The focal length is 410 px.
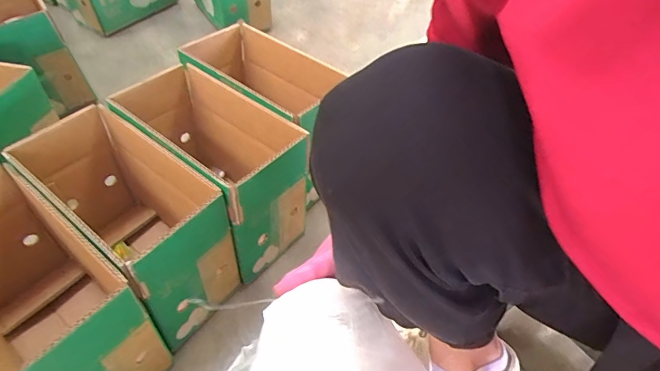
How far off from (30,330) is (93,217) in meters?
0.182

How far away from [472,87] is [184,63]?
1.864 feet

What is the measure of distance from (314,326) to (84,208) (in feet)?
1.457

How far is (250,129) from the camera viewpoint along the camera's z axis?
2.083 feet

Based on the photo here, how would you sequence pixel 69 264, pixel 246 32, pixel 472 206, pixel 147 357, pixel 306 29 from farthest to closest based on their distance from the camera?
pixel 306 29 > pixel 246 32 > pixel 69 264 > pixel 147 357 > pixel 472 206

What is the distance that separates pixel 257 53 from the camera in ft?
2.555

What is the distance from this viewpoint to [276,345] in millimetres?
428

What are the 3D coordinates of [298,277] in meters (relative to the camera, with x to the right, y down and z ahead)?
(-0.036, 0.103, 0.464)

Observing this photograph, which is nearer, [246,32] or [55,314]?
[55,314]

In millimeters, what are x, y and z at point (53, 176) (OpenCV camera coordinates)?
(-402, -13, 590)

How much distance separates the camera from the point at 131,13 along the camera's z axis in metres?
1.147

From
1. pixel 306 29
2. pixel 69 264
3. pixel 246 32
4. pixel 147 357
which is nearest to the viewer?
pixel 147 357

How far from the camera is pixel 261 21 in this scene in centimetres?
114.4

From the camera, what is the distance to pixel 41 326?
23.29 inches

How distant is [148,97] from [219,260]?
28.7cm

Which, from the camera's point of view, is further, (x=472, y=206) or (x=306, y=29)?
(x=306, y=29)

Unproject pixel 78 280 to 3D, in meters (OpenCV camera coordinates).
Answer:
(-0.384, 0.145, 0.623)

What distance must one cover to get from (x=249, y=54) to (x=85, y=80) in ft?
1.311

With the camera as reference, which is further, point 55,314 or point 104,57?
point 104,57

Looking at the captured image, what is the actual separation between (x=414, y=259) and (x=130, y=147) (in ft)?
1.711

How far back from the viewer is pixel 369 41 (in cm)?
114.6

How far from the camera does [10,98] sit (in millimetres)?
612

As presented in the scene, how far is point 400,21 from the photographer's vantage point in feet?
3.967
